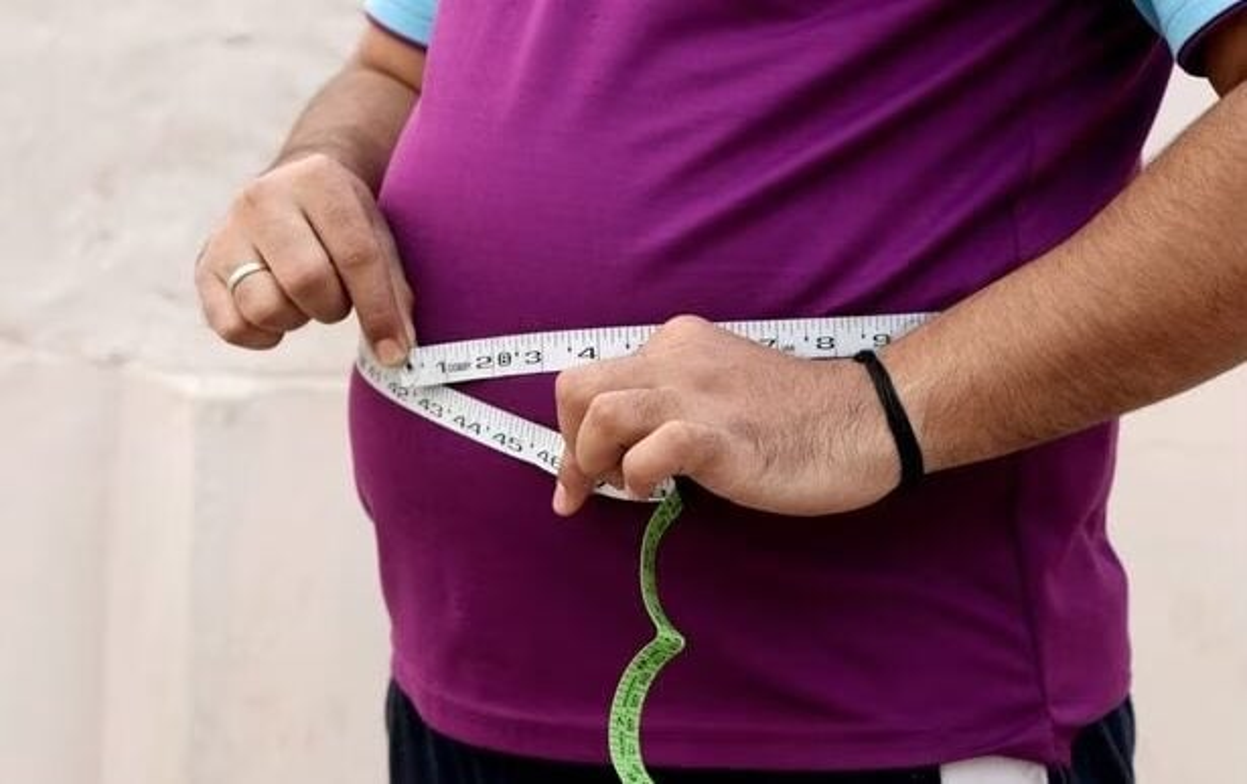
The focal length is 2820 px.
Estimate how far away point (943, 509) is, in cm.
123.4
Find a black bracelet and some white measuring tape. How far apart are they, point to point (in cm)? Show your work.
Black bracelet: pixel (895, 420), depth ≈ 116.8 cm
White measuring tape: pixel (582, 351), depth ≈ 123.6 cm
Difference in the image plane ≈ 13.3 cm
Depth difference = 123.6 - 116.8 = 6.8 cm
Total distance = √(difference in the image plane² + depth difference²) = √(13.3² + 6.8²) = 14.9 cm
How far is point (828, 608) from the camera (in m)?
1.234
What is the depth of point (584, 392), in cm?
114.7
